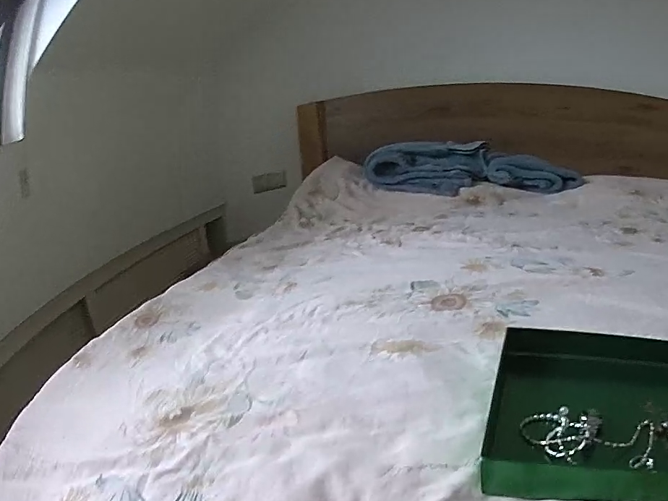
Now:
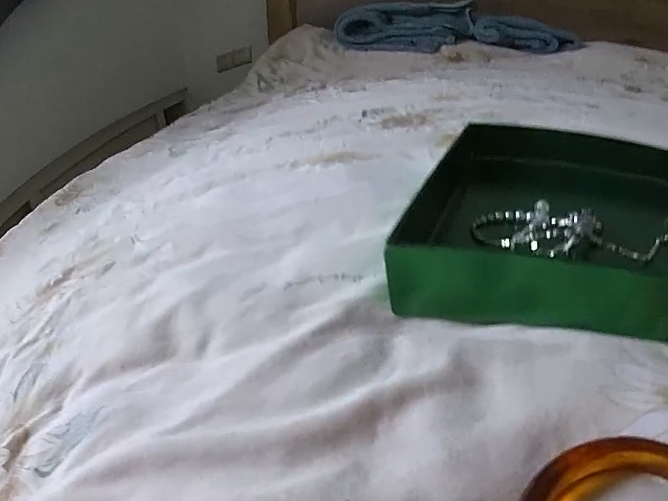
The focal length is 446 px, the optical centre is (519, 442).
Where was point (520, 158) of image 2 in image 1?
[544, 354]
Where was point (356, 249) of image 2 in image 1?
[449, 444]
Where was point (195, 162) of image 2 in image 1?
[272, 316]
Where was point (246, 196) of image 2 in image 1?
[343, 375]
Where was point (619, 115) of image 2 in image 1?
[617, 279]
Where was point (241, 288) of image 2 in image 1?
[373, 465]
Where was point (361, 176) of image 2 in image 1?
[433, 370]
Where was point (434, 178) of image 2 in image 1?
[495, 395]
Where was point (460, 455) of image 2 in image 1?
out of view
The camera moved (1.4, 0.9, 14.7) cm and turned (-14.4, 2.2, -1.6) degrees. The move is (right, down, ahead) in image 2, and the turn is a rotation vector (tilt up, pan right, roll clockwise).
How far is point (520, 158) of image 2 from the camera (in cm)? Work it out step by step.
Same point in image 1: (544, 354)
Lens distortion: too large to triangulate
Depth by eye ≈ 30.3 cm
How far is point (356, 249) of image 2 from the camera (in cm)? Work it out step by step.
Same point in image 1: (449, 444)
Lens distortion: too large to triangulate
Depth by eye ≈ 20.7 cm
